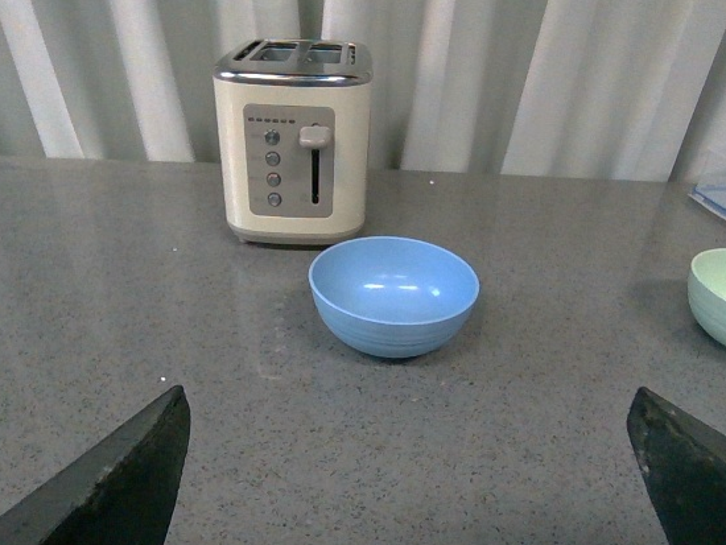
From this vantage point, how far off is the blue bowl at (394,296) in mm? 474 millimeters
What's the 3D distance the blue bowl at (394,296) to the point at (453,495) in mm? 206 millimeters
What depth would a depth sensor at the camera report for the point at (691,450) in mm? 83 millimeters
